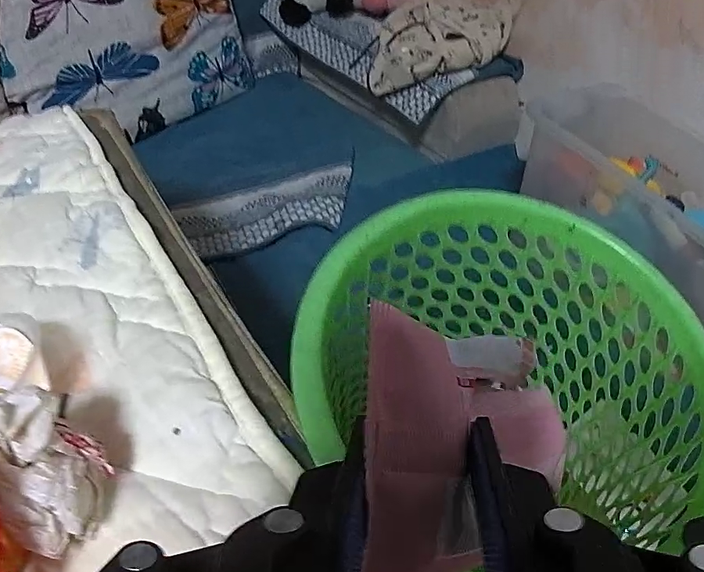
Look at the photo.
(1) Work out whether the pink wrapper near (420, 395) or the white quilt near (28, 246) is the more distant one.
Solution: white quilt
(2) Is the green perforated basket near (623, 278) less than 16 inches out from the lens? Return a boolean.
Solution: True
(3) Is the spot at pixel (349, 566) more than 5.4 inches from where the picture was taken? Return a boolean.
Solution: False
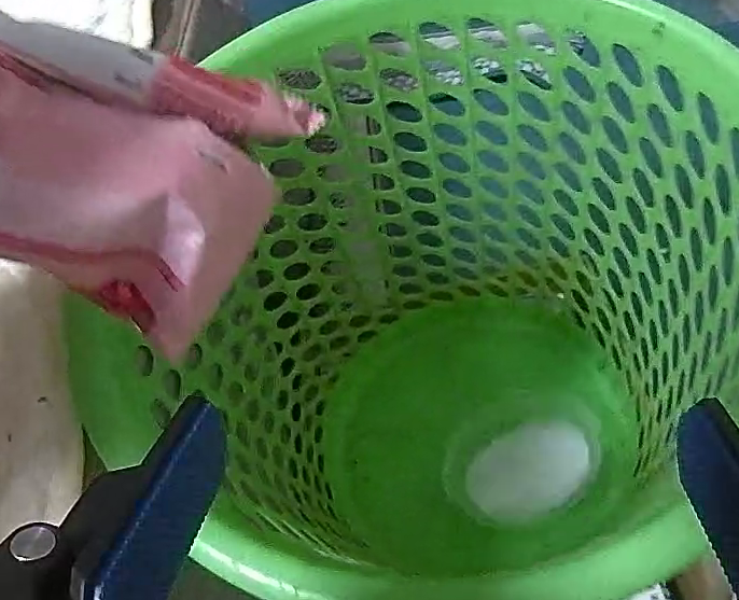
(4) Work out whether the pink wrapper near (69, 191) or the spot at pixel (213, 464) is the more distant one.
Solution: pink wrapper near (69, 191)
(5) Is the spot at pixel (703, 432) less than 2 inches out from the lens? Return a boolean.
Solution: False
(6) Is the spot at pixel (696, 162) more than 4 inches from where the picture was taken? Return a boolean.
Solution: True
